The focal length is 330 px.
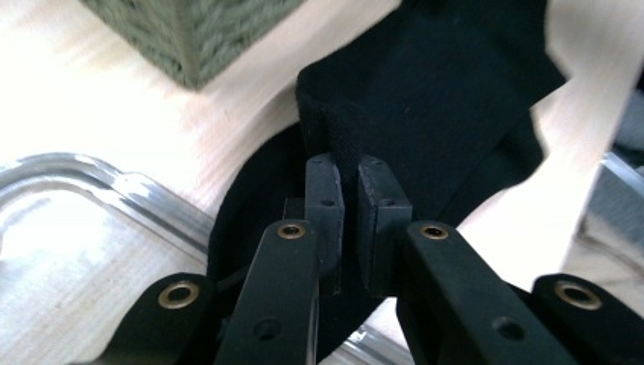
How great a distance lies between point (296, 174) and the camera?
0.421 ft

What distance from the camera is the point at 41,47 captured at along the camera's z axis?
0.437ft

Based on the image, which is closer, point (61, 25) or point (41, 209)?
point (41, 209)

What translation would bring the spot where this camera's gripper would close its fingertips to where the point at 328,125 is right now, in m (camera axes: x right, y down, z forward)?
(-0.007, -0.028, 0.011)

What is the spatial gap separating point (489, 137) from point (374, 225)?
0.124 metres

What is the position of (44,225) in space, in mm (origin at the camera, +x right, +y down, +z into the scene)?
(-96, 15, 114)

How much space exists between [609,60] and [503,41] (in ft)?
0.240

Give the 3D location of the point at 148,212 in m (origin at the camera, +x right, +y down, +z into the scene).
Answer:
(-0.064, 0.011, 0.122)

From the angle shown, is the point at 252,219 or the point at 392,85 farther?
the point at 392,85

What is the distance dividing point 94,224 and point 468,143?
17.0 cm

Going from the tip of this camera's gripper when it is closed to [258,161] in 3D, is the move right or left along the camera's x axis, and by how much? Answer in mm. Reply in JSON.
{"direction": "left", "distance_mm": 34}

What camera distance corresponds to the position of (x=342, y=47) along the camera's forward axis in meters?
0.165

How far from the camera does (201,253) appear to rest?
0.117 meters

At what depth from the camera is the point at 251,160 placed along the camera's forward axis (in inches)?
4.99

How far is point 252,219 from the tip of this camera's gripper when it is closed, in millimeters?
35

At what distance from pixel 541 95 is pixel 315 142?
14.7 cm

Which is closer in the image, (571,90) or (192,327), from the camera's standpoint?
(192,327)

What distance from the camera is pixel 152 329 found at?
5.3 cm

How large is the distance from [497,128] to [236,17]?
14.2 centimetres

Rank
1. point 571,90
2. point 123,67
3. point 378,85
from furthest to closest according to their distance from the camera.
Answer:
point 571,90, point 378,85, point 123,67

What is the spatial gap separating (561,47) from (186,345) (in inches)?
9.98

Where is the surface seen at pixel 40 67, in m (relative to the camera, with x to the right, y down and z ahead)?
(-0.112, -0.046, 0.130)

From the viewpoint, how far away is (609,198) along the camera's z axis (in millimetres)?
1013

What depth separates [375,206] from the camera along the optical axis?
0.272 feet

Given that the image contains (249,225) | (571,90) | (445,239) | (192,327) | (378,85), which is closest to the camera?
(192,327)

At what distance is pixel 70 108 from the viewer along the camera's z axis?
12.8 centimetres

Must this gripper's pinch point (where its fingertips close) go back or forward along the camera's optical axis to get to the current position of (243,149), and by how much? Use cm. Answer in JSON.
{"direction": "forward", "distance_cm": 2.4}
